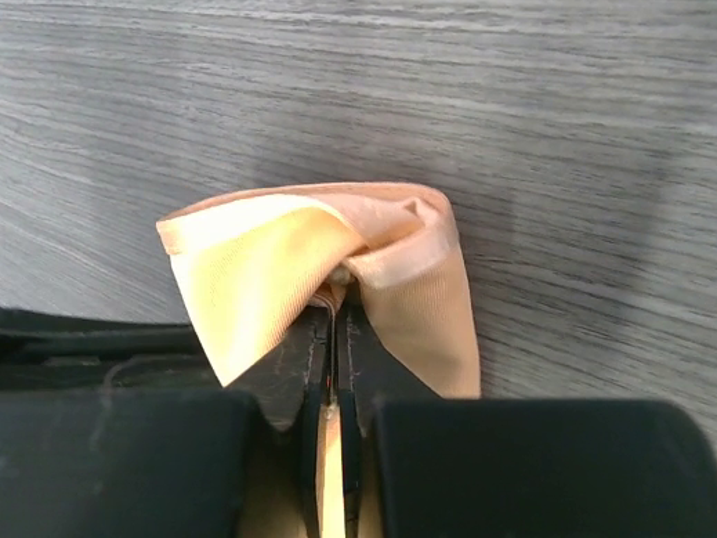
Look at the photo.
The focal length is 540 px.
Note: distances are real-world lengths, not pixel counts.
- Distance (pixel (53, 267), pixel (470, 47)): 8.7 in
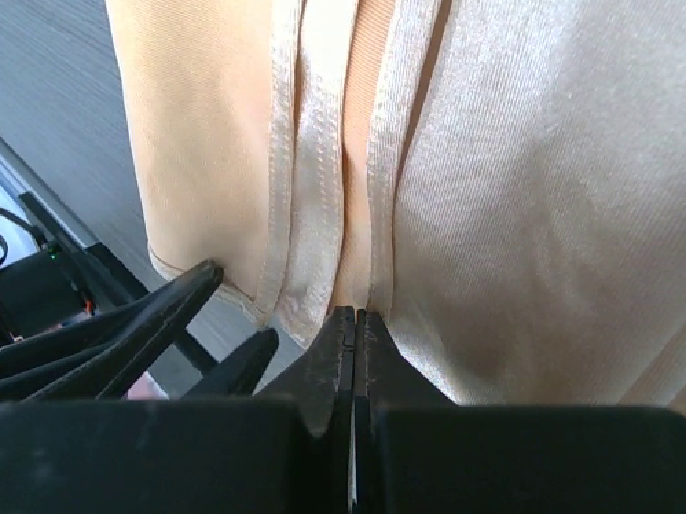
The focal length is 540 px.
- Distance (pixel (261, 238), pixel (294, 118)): 1.9 in
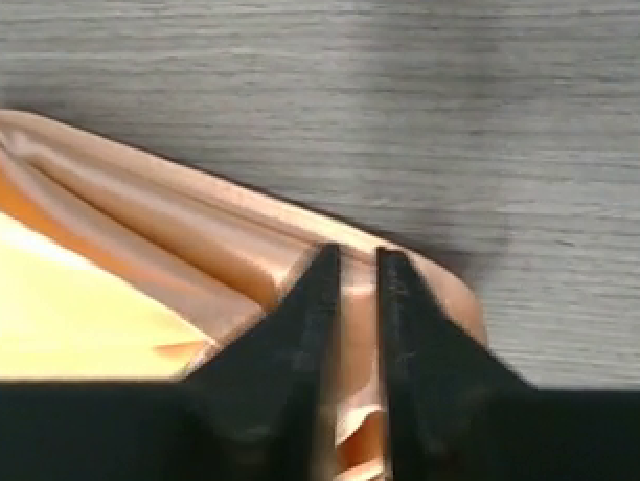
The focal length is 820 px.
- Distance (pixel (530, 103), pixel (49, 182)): 4.4 in
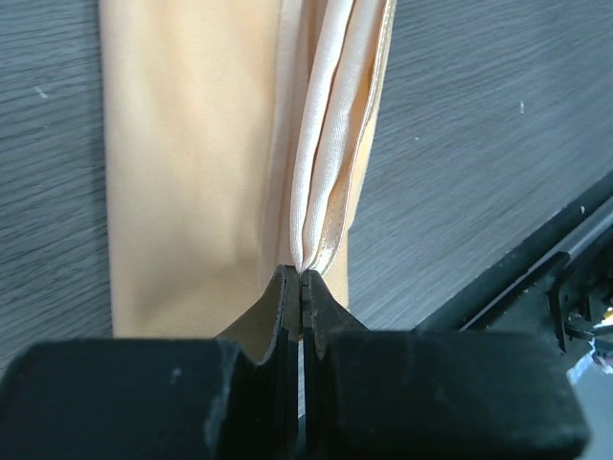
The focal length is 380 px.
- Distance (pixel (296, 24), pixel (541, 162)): 9.1 in
